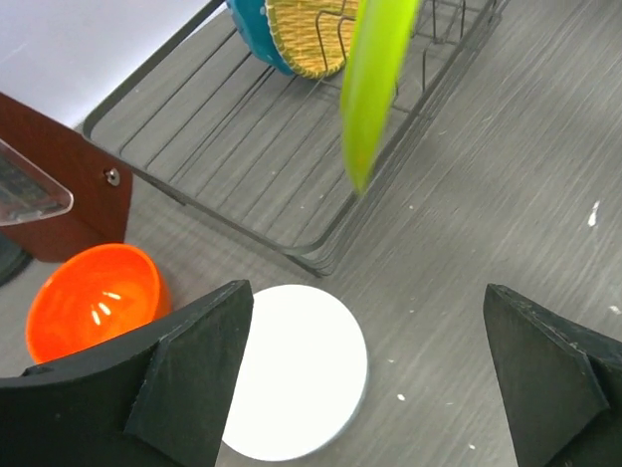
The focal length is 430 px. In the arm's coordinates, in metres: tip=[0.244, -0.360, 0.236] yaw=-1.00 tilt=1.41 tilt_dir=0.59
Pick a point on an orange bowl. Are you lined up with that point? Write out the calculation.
Orange bowl: at (103, 296)
Spot straight below the gripper: (403, 404)
Offset right in the image: about -0.258 m
Offset up in the image: about 0.088 m
Image right, in the arm's axes = (cos(yaw), sin(yaw)) = (cos(-1.00), sin(-1.00)) = (0.540, -0.841)
Image up, in the arm's axes = (-sin(yaw), cos(yaw)) = (0.841, 0.540)
Move = offset right * image right + offset up * image up = -0.258 * (0.540, -0.841) + 0.088 * (0.841, 0.540) = (-0.065, 0.264) m
Target = tip + move = (0.244, -0.360) + (-0.065, 0.264) = (0.179, -0.096) m
Length of the move = sqrt((-0.065)^2 + 0.264^2) = 0.272 m
Lined up (within 0.02 m)? 0.272 >= 0.02, so no
